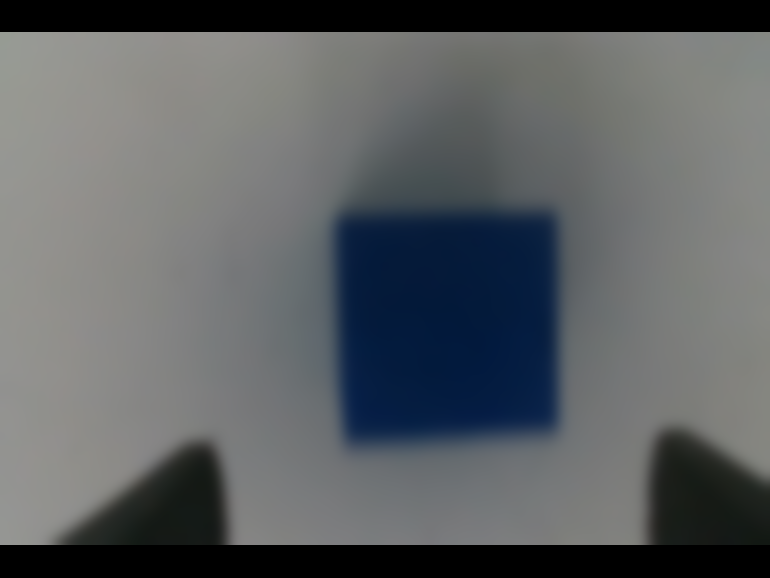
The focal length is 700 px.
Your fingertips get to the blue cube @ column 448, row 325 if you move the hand 5 mm right, 11 mm up and 48 mm forward.
